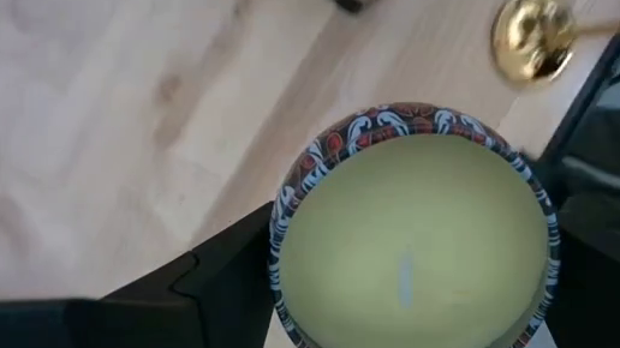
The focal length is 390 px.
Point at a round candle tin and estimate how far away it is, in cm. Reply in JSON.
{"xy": [411, 237], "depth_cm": 8.6}
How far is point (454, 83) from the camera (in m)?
0.26
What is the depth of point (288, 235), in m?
0.08
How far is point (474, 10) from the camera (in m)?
0.25
